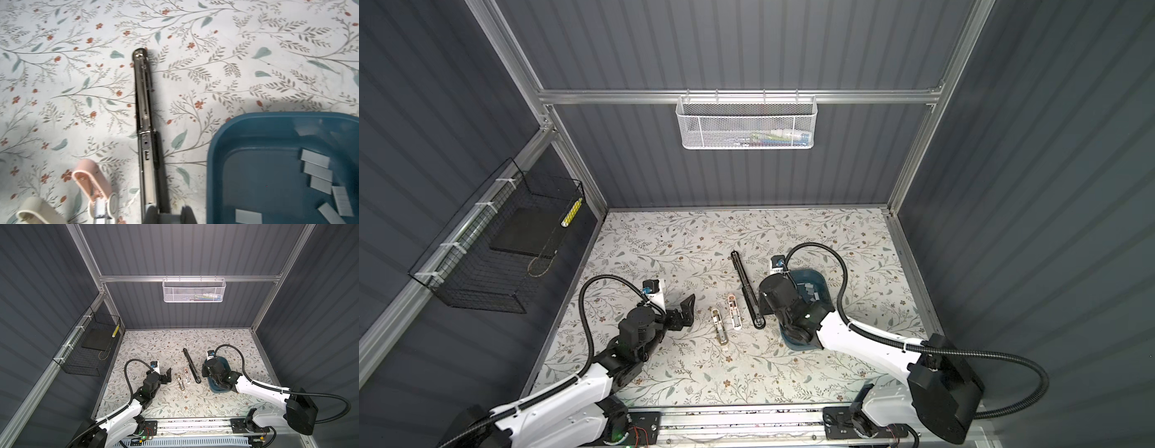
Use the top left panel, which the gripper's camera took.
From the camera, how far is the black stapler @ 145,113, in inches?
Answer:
9.8 in
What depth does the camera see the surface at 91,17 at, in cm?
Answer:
40.0 cm
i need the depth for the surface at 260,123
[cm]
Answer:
19.4 cm
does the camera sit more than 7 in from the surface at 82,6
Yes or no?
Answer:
Yes
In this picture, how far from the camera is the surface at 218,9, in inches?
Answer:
14.0 in
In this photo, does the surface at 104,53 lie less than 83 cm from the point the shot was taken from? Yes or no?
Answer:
Yes
